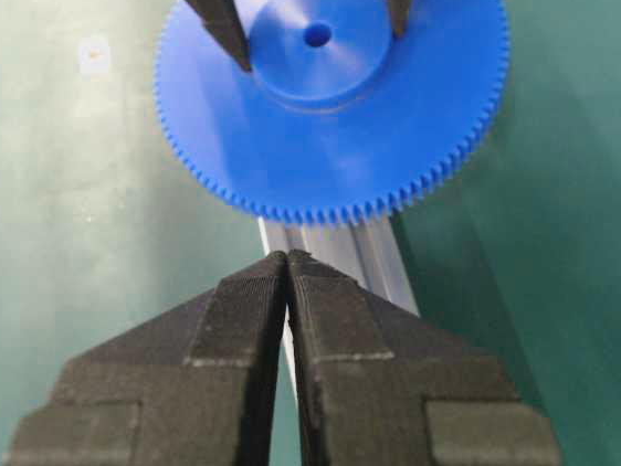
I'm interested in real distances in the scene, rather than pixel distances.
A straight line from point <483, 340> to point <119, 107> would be 0.247 meters long.
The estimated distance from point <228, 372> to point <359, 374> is 0.015 meters.
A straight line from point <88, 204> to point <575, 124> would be 0.263 meters long.
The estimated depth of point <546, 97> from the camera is 0.396 meters.
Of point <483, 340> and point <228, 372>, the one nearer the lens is point <228, 372>.
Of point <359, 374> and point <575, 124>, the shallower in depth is point <359, 374>.
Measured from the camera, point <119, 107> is 0.422 meters away.
